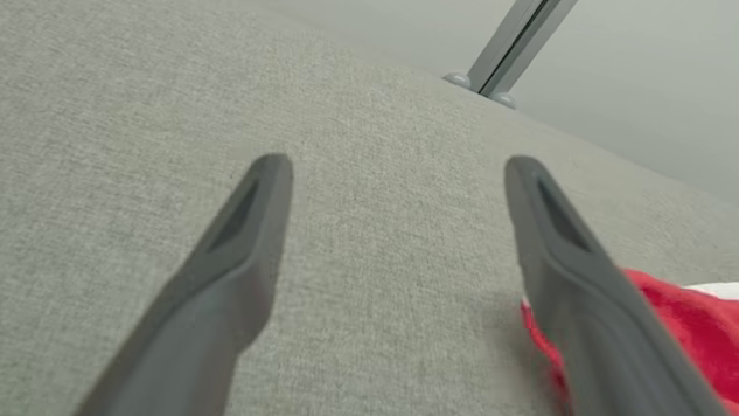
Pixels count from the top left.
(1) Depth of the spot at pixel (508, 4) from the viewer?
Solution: 64.5 centimeters
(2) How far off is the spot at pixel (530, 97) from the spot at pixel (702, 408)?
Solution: 71.8 centimeters
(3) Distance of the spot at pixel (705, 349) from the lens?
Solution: 24.9 centimeters
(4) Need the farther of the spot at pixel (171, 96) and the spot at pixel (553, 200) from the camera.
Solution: the spot at pixel (171, 96)
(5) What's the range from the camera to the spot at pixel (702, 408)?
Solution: 6.1 centimeters
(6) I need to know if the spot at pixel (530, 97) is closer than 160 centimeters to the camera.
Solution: yes
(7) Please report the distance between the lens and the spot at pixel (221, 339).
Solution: 7.8 centimeters
